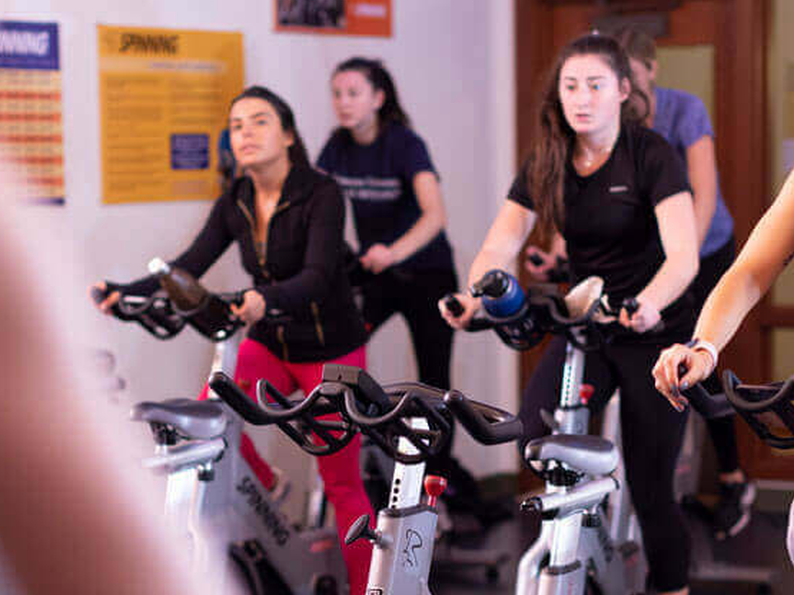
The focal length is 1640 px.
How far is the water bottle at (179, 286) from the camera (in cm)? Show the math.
Edges: (149, 261), (202, 309)
Actual size ≈ 19.7 cm
Size in the image = √((202 - 149)² + (309 - 261)²) = 72 px
Distance = focal length · actual size / size in the image = 1640 · 19.7 / 72 = 448.7 cm
